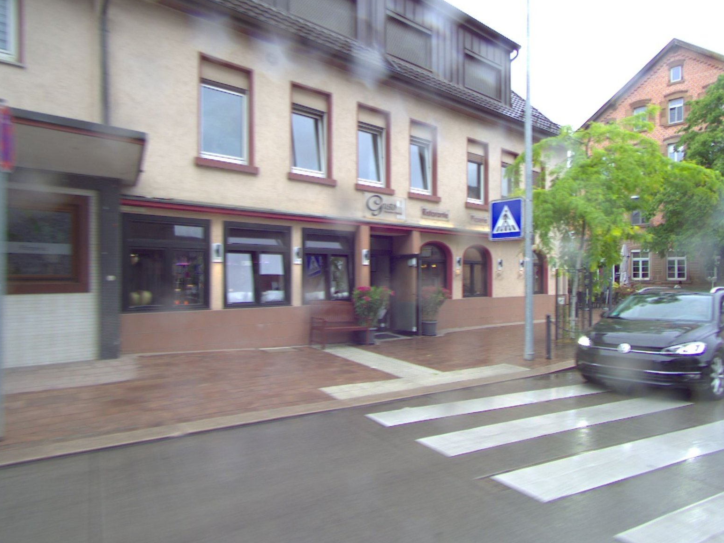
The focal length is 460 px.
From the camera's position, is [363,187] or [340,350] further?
[363,187]

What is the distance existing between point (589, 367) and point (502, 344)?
29.4 ft

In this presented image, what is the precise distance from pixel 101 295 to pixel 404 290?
729 centimetres

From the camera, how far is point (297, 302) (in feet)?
32.7

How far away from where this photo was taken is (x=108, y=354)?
7.29 metres

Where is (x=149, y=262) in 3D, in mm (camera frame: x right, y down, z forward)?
(-6768, -269, 14600)

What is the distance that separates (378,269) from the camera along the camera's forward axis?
13.1 m

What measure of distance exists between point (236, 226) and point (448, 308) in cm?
689

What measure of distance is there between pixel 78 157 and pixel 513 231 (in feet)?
25.0

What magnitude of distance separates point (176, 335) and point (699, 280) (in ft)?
112

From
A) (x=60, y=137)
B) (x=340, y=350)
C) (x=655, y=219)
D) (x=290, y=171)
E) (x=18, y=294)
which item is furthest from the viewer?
(x=655, y=219)

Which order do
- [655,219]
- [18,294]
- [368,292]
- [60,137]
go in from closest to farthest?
[60,137] → [18,294] → [368,292] → [655,219]

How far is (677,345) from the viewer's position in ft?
19.9

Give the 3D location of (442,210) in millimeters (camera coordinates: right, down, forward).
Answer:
(2316, -1700, 13396)

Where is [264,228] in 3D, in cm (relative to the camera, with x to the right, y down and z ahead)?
(-206, -87, 970)

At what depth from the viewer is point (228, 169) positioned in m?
9.09

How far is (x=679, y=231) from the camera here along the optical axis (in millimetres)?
25937

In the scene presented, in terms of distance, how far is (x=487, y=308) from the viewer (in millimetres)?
14915

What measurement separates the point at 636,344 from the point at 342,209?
6.73 meters

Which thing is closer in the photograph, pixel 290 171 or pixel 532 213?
pixel 290 171

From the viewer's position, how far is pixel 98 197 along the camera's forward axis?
721 centimetres

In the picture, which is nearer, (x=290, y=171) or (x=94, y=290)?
(x=94, y=290)

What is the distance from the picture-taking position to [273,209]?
9.51 metres
